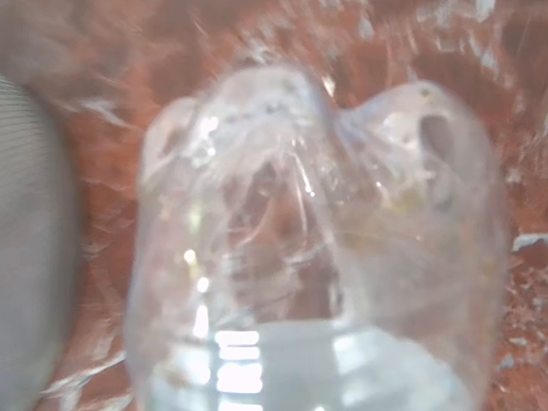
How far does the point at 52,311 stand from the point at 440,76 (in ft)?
0.654

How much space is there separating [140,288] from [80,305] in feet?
0.123

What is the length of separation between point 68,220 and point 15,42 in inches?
4.65

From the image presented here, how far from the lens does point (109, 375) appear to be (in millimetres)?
195

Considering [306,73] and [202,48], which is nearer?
[306,73]

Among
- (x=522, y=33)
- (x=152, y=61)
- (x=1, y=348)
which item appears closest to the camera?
(x=522, y=33)

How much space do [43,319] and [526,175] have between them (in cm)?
21.4

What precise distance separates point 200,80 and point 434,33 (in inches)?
4.36

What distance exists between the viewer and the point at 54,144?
216 millimetres

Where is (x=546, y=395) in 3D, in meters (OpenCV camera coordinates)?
(0.093, 0.060, 0.135)

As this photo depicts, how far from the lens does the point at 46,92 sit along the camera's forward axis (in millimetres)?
233

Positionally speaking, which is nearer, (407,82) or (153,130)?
(407,82)

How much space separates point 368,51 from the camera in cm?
17.2

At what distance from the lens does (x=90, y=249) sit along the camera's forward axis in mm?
209

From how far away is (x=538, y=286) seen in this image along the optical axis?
0.458 ft

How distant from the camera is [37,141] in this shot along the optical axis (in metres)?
0.205

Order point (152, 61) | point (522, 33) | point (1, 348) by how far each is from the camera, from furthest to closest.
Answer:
point (152, 61) → point (1, 348) → point (522, 33)

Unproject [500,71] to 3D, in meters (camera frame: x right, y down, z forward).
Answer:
(0.090, -0.050, 0.152)

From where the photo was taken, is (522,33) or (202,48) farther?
(202,48)

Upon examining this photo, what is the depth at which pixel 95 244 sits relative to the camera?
0.208 metres

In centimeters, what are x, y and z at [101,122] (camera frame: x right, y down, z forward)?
(-8.9, -4.1, 21.7)

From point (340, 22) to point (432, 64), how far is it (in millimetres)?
46

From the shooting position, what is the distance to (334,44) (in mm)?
178
